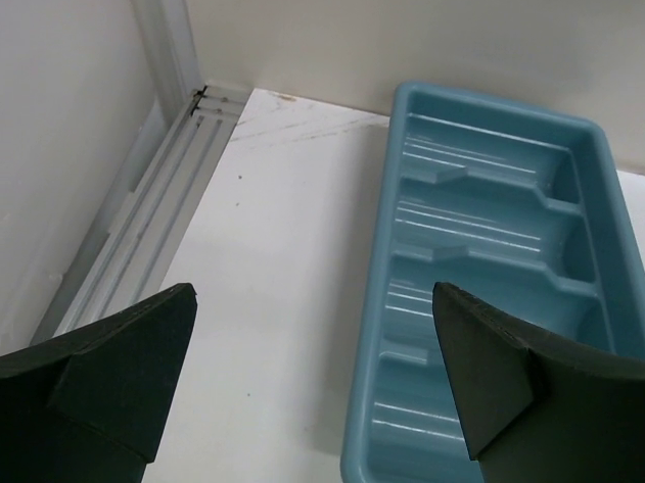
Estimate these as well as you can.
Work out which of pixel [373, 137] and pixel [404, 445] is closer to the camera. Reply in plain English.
Pretty sure it's pixel [404, 445].
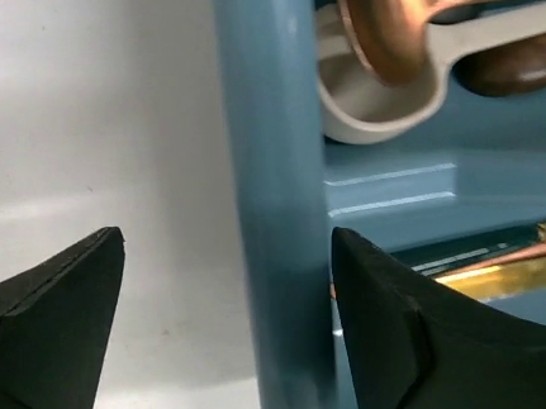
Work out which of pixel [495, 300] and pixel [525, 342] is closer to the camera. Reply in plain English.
Pretty sure it's pixel [525, 342].
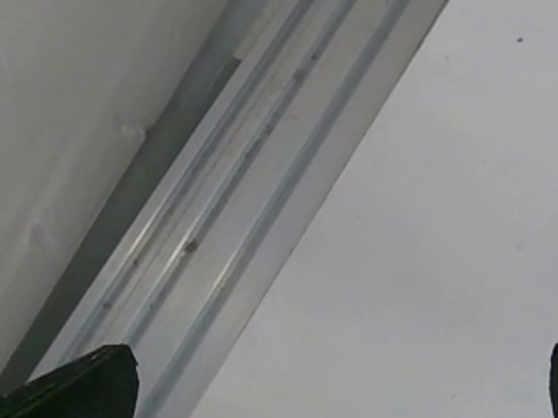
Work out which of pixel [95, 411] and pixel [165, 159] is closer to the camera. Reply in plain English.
Pretty sure it's pixel [95, 411].
